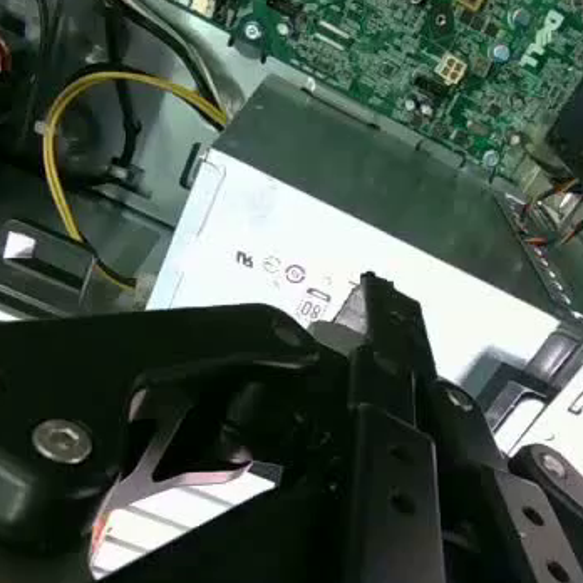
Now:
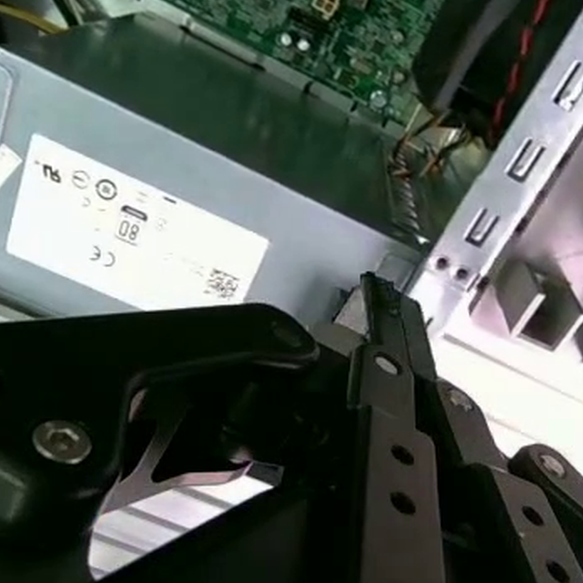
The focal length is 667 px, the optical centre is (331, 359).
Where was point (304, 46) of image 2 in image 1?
[426, 110]
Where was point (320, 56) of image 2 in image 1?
[438, 118]
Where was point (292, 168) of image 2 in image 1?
[458, 249]
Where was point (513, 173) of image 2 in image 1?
out of view
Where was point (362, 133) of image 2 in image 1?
[478, 192]
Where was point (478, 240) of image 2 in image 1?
out of view
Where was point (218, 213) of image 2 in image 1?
hidden
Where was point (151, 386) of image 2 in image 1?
on the gripper
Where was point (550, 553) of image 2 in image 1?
on the gripper
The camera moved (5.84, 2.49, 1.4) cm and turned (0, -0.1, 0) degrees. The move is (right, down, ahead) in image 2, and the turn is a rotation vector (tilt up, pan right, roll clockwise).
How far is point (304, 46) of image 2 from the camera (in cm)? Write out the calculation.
Same point in image 1: (426, 110)
Lens distortion: small
Without the rotation = (426, 110) rotated by (0, 0.1, 0) degrees = (427, 110)
Parallax in x = 427 - 304 = 123 px
Pixels from centre = 427 - 331 = 96 px
Depth = (focal length · move right - pixels from centre · move ahead) / parallax = (667 · 5.84 - 96 · 1.4) / 123 = (3895.28 - 134.4) / 123 = 3760.88 / 123 = 30.6 cm
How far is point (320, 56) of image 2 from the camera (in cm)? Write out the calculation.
Same point in image 1: (438, 118)
Lens distortion: small
Without the rotation = (438, 118) rotated by (0, 0.1, 0) degrees = (439, 118)
Parallax in x = 439 - 320 = 119 px
Pixels from centre = 439 - 331 = 108 px
Depth = (focal length · move right - pixels from centre · move ahead) / parallax = (667 · 5.84 - 108 · 1.4) / 119 = (3895.28 - 151.2) / 119 = 3744.08 / 119 = 31.5 cm
